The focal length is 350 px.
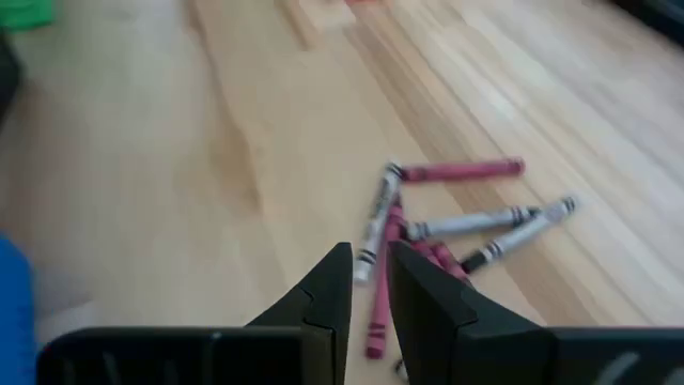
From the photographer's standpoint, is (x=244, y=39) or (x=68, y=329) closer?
(x=68, y=329)

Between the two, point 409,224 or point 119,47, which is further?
point 119,47

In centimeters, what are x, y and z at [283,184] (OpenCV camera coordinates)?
(-3.4, -0.7, 21.3)

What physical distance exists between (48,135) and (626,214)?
0.37 meters

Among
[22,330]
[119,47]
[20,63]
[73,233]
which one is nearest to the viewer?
[22,330]

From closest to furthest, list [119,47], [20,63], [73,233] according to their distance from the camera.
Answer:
[73,233] < [20,63] < [119,47]

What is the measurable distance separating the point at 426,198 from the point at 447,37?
0.578 ft

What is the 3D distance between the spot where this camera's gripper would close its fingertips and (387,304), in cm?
7.0

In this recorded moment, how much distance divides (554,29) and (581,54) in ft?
0.13

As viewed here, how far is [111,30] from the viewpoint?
0.30m

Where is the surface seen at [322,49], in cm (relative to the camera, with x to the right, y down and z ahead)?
(-1.5, -12.2, 29.1)

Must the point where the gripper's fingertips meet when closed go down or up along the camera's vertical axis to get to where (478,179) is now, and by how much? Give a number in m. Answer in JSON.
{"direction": "up", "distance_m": 0.029}

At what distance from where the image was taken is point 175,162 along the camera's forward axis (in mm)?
220

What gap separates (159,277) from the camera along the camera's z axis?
6.99 inches

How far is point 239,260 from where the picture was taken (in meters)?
0.18

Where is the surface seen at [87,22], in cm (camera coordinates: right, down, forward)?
(-22.3, -15.2, 30.3)

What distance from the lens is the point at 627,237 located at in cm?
20.0

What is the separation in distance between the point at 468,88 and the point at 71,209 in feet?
0.92

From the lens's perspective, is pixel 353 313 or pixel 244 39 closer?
pixel 353 313

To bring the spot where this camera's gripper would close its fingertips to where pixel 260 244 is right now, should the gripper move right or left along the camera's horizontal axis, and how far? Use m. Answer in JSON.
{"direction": "left", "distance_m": 0.054}

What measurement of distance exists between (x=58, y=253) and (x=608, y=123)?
36.4 cm

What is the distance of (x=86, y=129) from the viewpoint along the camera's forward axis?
0.765 feet

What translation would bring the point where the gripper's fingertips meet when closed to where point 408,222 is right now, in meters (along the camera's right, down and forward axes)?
(0.028, -0.003, 0.085)

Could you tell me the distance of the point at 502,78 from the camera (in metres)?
0.28

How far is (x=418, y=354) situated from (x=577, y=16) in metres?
0.39

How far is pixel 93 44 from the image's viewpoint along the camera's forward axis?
0.940ft

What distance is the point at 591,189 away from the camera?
21.9 cm
